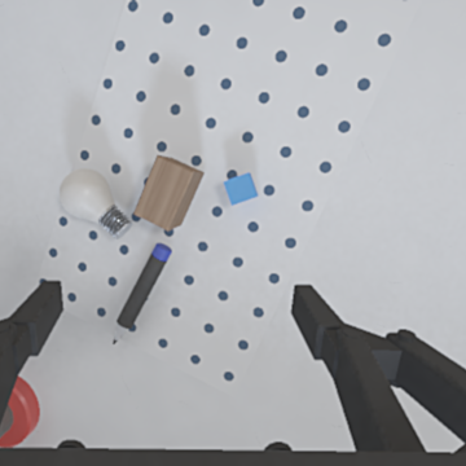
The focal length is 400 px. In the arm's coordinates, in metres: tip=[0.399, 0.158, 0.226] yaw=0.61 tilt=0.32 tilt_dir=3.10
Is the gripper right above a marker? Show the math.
Marker: at (141, 289)
Going straight down, the gripper lands at: (247, 221)
Gap right in the picture: about -0.105 m
Gap up in the picture: about -0.074 m
Picture right, in the arm's axes = (cos(yaw), sin(yaw)) = (cos(0.61), sin(0.61)) = (0.820, 0.573)
Picture up, in the arm's axes = (-sin(yaw), cos(yaw)) = (-0.573, 0.820)
Move = gap right * picture right + gap up * picture up = -0.105 * (0.820, 0.573) + (-0.074) * (-0.573, 0.820) = (-0.044, -0.121) m
Target = tip + move = (0.399, 0.158) + (-0.044, -0.121) = (0.355, 0.037) m
Length of the move = sqrt((-0.044)^2 + (-0.121)^2) = 0.129 m
Lined up (within 0.02 m)? 0.129 >= 0.02, so no
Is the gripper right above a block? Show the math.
Block: at (241, 188)
Going straight down, the gripper lands at: (247, 221)
Gap right in the picture: about -0.005 m
Gap up in the picture: about 0.034 m
Picture right, in the arm's axes = (cos(yaw), sin(yaw)) = (cos(0.61), sin(0.61)) = (0.820, 0.573)
Picture up, in the arm's axes = (-sin(yaw), cos(yaw)) = (-0.573, 0.820)
Move = gap right * picture right + gap up * picture up = -0.005 * (0.820, 0.573) + 0.034 * (-0.573, 0.820) = (-0.024, 0.025) m
Target = tip + move = (0.399, 0.158) + (-0.024, 0.025) = (0.375, 0.183) m
Length of the move = sqrt((-0.024)^2 + 0.025^2) = 0.035 m
Lined up (within 0.02 m)? 0.035 >= 0.02, so no
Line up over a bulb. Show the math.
Bulb: at (92, 201)
Going straight down, the gripper lands at: (247, 221)
Gap right in the picture: about -0.147 m
Gap up in the picture: about 0.018 m
Picture right, in the arm's axes = (cos(yaw), sin(yaw)) = (cos(0.61), sin(0.61)) = (0.820, 0.573)
Picture up, in the arm's axes = (-sin(yaw), cos(yaw)) = (-0.573, 0.820)
Move = gap right * picture right + gap up * picture up = -0.147 * (0.820, 0.573) + 0.018 * (-0.573, 0.820) = (-0.131, -0.069) m
Target = tip + move = (0.399, 0.158) + (-0.131, -0.069) = (0.268, 0.089) m
Length of the move = sqrt((-0.131)^2 + (-0.069)^2) = 0.148 m
Lined up before the move (within 0.02 m)? 0.148 >= 0.02, so no
